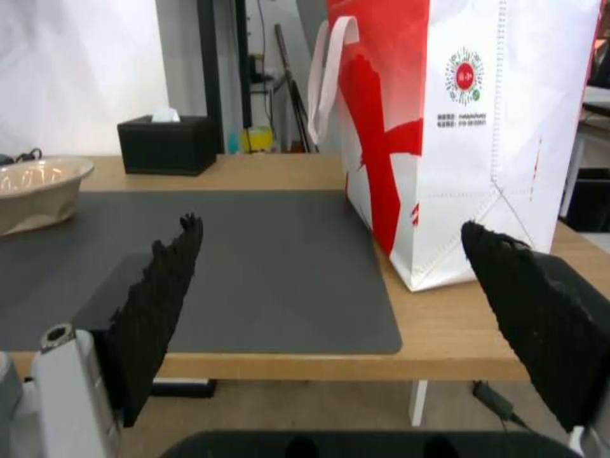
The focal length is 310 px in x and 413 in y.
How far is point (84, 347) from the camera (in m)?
0.068
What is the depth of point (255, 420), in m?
1.185
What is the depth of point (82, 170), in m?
0.570
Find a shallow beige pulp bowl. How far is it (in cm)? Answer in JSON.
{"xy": [39, 189], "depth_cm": 48.7}
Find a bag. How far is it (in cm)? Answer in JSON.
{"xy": [458, 97], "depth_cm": 34.3}
